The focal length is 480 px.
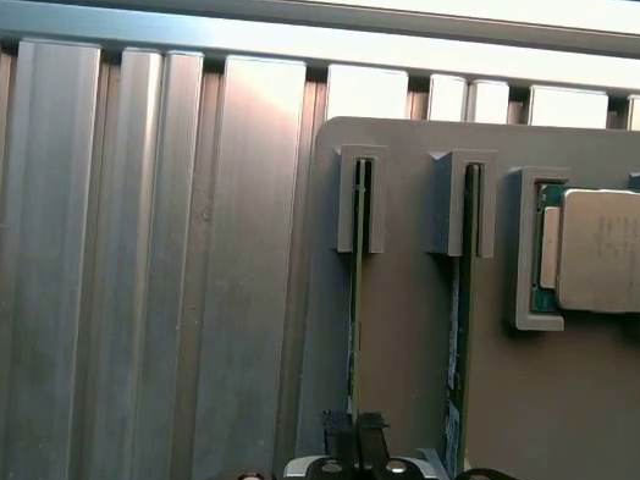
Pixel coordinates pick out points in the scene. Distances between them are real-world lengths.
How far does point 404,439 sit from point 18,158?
18.2 cm

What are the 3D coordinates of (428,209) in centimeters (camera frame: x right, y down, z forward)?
(4.0, -1.1, 17.9)

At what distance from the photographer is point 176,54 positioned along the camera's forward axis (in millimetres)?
187

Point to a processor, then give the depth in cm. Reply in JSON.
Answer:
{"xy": [612, 249], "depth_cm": 16.4}

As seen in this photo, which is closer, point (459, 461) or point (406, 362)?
point (459, 461)

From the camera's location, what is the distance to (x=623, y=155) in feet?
0.587

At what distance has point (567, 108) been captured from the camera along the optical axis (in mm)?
186

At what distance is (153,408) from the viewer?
0.617 feet

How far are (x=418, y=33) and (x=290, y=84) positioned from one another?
0.054m

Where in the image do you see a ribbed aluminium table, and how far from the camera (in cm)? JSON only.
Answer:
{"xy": [126, 259], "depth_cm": 18.8}

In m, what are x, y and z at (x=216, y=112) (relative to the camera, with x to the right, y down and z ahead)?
(-0.040, -0.050, 0.189)

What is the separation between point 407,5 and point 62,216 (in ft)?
0.514

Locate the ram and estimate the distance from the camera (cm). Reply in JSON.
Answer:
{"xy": [357, 271], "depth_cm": 15.6}

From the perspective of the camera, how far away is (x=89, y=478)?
0.189 meters

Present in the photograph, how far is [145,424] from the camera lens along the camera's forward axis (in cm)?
18.8

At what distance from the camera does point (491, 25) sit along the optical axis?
0.187 metres

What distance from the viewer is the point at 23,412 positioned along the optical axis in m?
0.188

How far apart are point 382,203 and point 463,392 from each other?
0.066 meters

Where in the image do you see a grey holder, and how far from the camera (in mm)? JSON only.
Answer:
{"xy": [406, 357], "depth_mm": 179}

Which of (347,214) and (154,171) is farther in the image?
(154,171)
